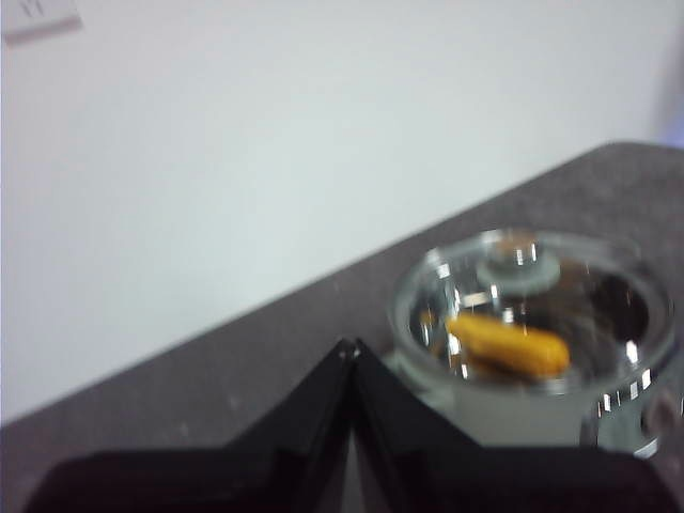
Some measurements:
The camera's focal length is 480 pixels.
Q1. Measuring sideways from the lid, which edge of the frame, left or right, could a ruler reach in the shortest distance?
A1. Right

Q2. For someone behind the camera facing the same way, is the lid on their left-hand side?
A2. No

